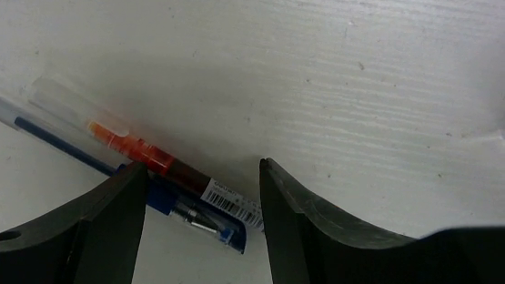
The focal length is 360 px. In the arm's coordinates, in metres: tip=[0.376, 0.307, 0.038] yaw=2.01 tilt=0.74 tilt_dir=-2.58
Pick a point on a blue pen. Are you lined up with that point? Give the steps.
Blue pen: at (166, 199)
Spot straight below the gripper: (205, 162)
Error right in the picture ~ -0.017 m
Error up in the picture ~ -0.015 m
Picture right, in the arm's axes = (cos(yaw), sin(yaw)) = (cos(2.01), sin(2.01)) = (-0.425, 0.905)
Picture up, in the arm's axes = (-sin(yaw), cos(yaw)) = (-0.905, -0.425)
Move = error right * picture right + error up * picture up = -0.017 * (-0.425, 0.905) + (-0.015) * (-0.905, -0.425) = (0.021, -0.009) m
Goal = tip + move = (0.376, 0.307) + (0.021, -0.009) = (0.397, 0.298) m
Distance to move = sqrt(0.021**2 + (-0.009)**2) = 0.023 m
Lined up (within 0.02 m)? 0.023 >= 0.02, so no
